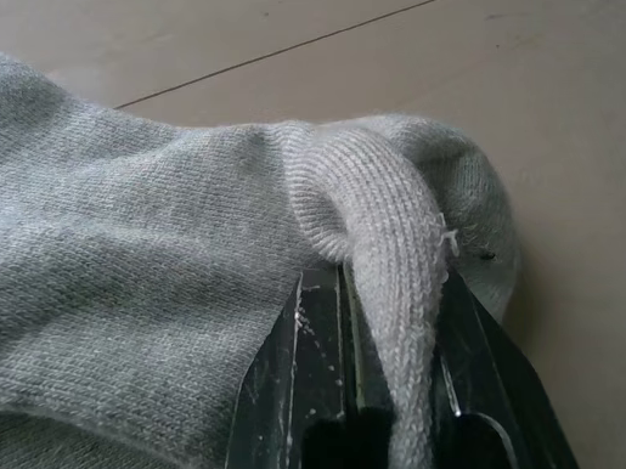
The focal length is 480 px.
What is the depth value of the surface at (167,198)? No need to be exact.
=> Its depth is about 10cm.
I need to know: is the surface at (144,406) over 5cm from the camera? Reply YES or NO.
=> YES
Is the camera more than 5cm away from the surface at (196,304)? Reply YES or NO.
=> YES
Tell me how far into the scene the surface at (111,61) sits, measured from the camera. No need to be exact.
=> 16cm from the camera.
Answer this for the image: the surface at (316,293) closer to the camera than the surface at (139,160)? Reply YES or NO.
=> YES
